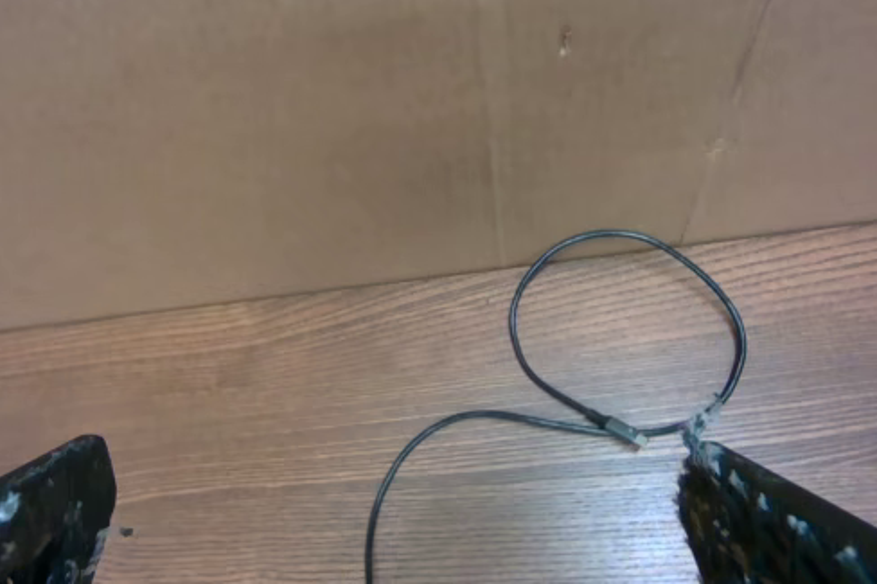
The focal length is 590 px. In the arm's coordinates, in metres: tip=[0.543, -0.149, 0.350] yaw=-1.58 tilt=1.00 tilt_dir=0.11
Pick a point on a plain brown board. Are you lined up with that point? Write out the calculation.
Plain brown board: at (849, 151)
Spot straight below the gripper: (489, 573)
Gap right in the picture ~ 0.258 m
Gap up in the picture ~ 0.240 m
Picture right, in the arm's axes = (cos(yaw), sin(yaw)) = (cos(-1.58), sin(-1.58)) = (-0.009, -1.000)
Picture up, in the arm's axes = (-sin(yaw), cos(yaw)) = (1.000, -0.009)
Move = gap right * picture right + gap up * picture up = 0.258 * (-0.009, -1.000) + 0.240 * (1.000, -0.009) = (0.238, -0.260) m
Target = tip + move = (0.543, -0.149) + (0.238, -0.260) = (0.781, -0.409) m
Length of the move = sqrt(0.238**2 + (-0.260)**2) = 0.352 m
Lined up (within 0.02 m)? 0.352 >= 0.02, so no
